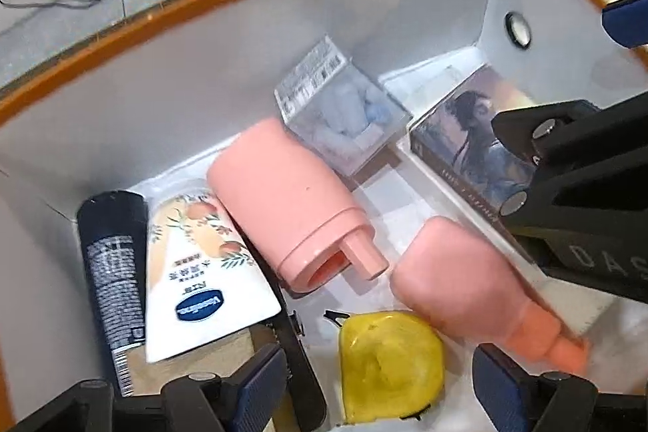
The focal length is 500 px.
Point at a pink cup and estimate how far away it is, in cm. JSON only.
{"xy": [293, 207], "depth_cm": 19.9}
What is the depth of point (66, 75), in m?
0.17
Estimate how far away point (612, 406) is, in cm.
8.6
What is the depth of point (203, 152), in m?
0.25
